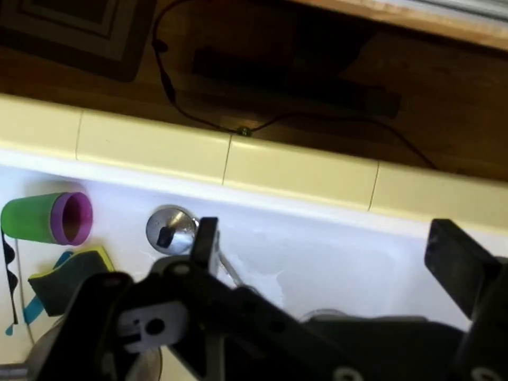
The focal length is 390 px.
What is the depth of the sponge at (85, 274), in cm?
65.0
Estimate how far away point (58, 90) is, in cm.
142.0
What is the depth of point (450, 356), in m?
0.084
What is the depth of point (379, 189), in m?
0.403
